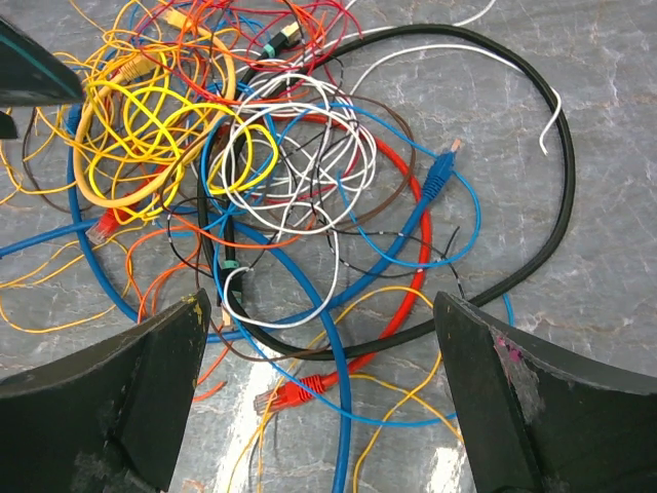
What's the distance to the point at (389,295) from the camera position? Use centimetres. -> 25.4 cm.
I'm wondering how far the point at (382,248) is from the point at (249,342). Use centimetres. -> 10.3 cm.
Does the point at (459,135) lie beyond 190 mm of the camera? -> Yep.
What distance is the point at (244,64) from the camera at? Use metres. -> 0.337 m.
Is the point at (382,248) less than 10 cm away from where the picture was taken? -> Nope.
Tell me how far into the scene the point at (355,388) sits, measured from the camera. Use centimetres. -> 24.0 cm.
